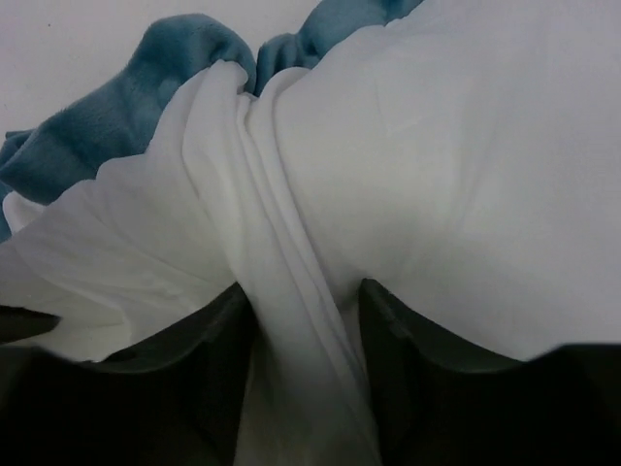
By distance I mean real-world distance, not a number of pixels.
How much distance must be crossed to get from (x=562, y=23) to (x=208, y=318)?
0.624 ft

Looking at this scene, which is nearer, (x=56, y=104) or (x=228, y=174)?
(x=228, y=174)

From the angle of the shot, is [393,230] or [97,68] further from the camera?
[97,68]

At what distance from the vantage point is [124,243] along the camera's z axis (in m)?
0.142

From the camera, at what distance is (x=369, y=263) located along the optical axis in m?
0.146

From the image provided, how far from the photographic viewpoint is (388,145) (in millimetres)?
148

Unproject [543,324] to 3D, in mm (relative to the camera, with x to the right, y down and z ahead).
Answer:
(90, 36, 145)

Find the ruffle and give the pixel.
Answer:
(125, 106)

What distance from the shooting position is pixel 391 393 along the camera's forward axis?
0.089m

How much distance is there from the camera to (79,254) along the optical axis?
14.1 centimetres

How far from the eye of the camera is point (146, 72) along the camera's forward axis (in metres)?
0.185

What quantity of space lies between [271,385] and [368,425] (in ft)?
0.109

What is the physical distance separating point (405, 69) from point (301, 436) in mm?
144

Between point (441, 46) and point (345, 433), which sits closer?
point (345, 433)

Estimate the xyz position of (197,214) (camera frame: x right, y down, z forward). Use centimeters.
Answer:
(-4.0, -0.6, 13.7)

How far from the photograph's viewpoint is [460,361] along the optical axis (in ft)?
0.220

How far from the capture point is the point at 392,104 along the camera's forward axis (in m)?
0.152

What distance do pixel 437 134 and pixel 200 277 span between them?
4.27 inches
